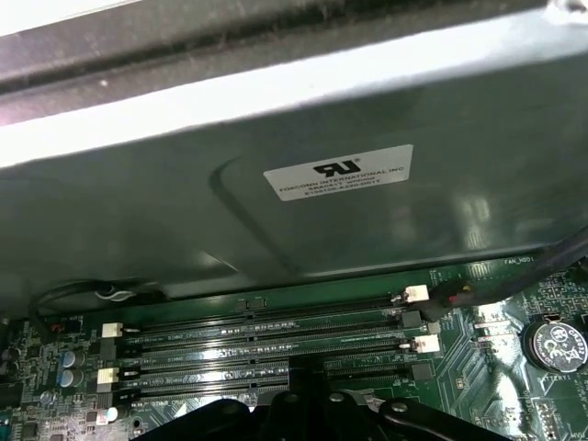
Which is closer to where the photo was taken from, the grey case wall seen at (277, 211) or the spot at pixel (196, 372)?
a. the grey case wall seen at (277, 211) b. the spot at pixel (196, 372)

a. the grey case wall seen at (277, 211)

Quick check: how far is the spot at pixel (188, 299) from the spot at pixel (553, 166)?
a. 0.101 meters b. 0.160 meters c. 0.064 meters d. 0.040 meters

b. 0.160 meters

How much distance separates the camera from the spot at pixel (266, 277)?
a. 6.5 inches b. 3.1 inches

a. 6.5 inches

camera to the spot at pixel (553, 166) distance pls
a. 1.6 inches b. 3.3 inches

b. 3.3 inches

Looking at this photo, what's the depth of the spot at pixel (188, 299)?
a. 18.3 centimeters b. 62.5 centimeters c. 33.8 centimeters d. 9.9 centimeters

a. 18.3 centimeters

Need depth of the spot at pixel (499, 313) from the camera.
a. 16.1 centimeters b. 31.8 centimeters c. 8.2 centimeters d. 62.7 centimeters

a. 16.1 centimeters

